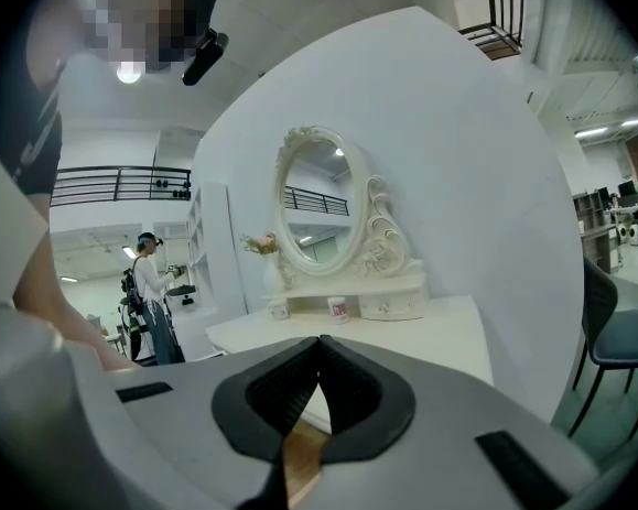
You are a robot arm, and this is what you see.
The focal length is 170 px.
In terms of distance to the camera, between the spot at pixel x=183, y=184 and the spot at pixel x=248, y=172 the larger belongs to the spot at pixel x=183, y=184.
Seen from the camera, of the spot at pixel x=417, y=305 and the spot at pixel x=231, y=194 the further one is the spot at pixel x=231, y=194.
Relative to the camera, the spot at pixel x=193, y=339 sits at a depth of 97 centimeters.
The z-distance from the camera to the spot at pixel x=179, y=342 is 89 centimeters.
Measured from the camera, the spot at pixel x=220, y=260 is 125 centimeters away.
